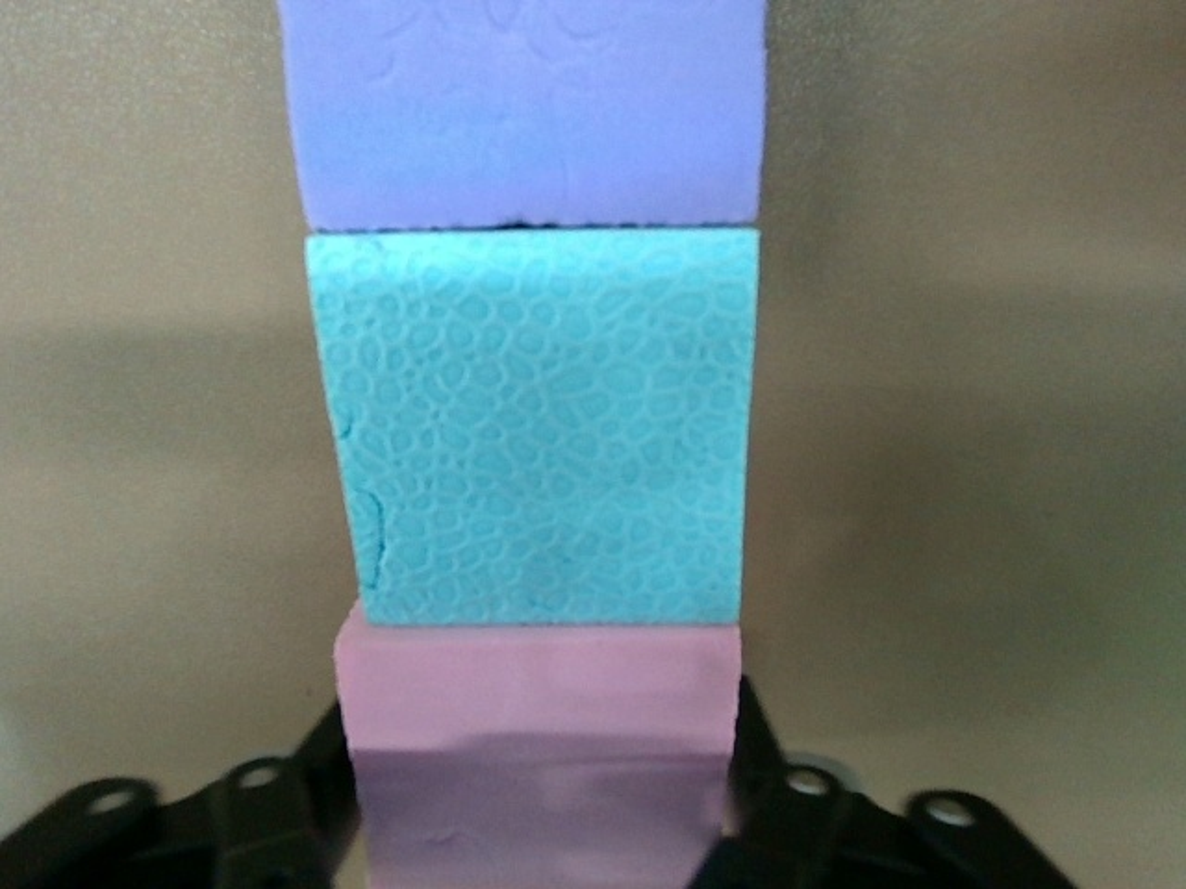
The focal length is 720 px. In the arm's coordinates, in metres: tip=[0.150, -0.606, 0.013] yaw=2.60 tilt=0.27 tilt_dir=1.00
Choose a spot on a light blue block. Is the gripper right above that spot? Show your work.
Light blue block: pixel (536, 426)
Spot straight below the gripper: (553, 723)
Gap right in the picture ~ 0.003 m
Gap up in the picture ~ 0.084 m
Picture right, in the arm's axes = (cos(yaw), sin(yaw)) = (cos(2.60), sin(2.60)) = (-0.857, 0.516)
Picture up, in the arm's axes = (-sin(yaw), cos(yaw)) = (-0.516, -0.857)
Move = gap right * picture right + gap up * picture up = 0.003 * (-0.857, 0.516) + 0.084 * (-0.516, -0.857) = (-0.046, -0.070) m
Target = tip + move = (0.150, -0.606) + (-0.046, -0.070) = (0.104, -0.676) m
Length of the move = sqrt((-0.046)**2 + (-0.070)**2) = 0.084 m
Lined up (within 0.02 m)? 0.084 >= 0.02, so no
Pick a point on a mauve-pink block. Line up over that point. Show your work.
Mauve-pink block: pixel (536, 712)
Spot straight below the gripper: (553, 723)
Gap right in the picture ~ 0.002 m
Gap up in the picture ~ 0.036 m
Picture right, in the arm's axes = (cos(yaw), sin(yaw)) = (cos(2.60), sin(2.60)) = (-0.857, 0.516)
Picture up, in the arm's axes = (-sin(yaw), cos(yaw)) = (-0.516, -0.857)
Move = gap right * picture right + gap up * picture up = 0.002 * (-0.857, 0.516) + 0.036 * (-0.516, -0.857) = (-0.020, -0.030) m
Target = tip + move = (0.150, -0.606) + (-0.020, -0.030) = (0.130, -0.636) m
Length of the move = sqrt((-0.020)**2 + (-0.030)**2) = 0.036 m
Already lined up (within 0.02 m)? 0.036 >= 0.02, so no
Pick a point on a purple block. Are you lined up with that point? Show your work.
Purple block: pixel (525, 102)
Spot straight below the gripper: (553, 723)
Gap right in the picture ~ 0.004 m
Gap up in the picture ~ 0.126 m
Picture right, in the arm's axes = (cos(yaw), sin(yaw)) = (cos(2.60), sin(2.60)) = (-0.857, 0.516)
Picture up, in the arm's axes = (-sin(yaw), cos(yaw)) = (-0.516, -0.857)
Move = gap right * picture right + gap up * picture up = 0.004 * (-0.857, 0.516) + 0.126 * (-0.516, -0.857) = (-0.068, -0.106) m
Target = tip + move = (0.150, -0.606) + (-0.068, -0.106) = (0.082, -0.712) m
Length of the move = sqrt((-0.068)**2 + (-0.106)**2) = 0.126 m
Lined up (within 0.02 m)? 0.126 >= 0.02, so no
